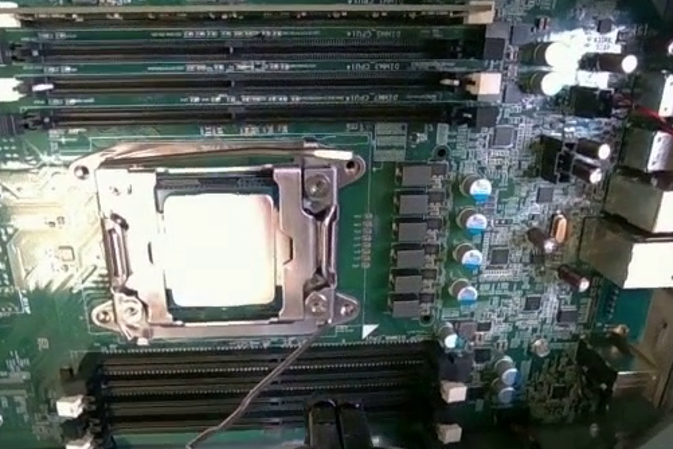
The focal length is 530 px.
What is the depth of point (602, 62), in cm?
17.9
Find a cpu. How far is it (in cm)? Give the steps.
Location: (216, 252)
Edge pixels: (217, 192), (221, 307)
Span in the image = sqrt((221 - 217)^2 + (307 - 192)^2) = 115 px
Physical span ≈ 4.3 cm
Distance from the camera = focal length * physical span / span in the image = 530 * 4.3 / 115 = 19.8 cm
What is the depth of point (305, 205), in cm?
19.0
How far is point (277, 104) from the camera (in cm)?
17.8
